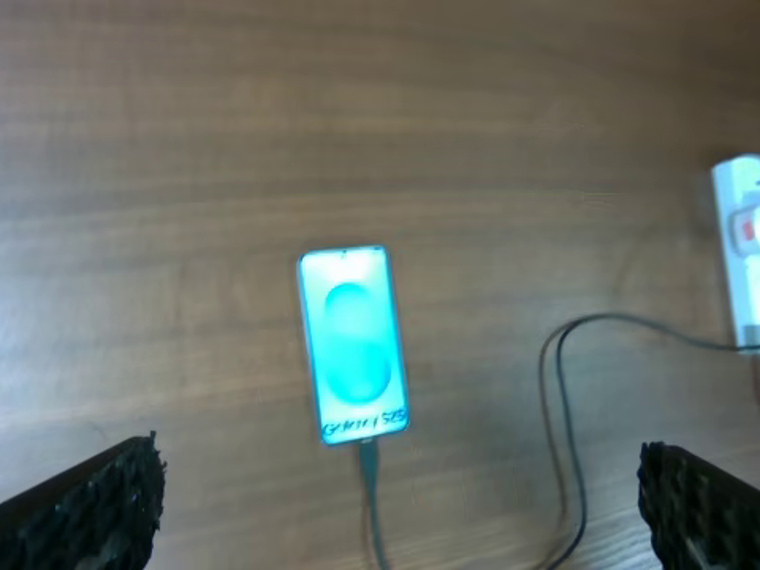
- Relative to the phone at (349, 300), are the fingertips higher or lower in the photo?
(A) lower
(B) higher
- A
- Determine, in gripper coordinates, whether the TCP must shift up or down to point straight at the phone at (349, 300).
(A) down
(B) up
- A
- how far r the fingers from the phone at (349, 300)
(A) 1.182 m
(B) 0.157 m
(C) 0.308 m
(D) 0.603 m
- C
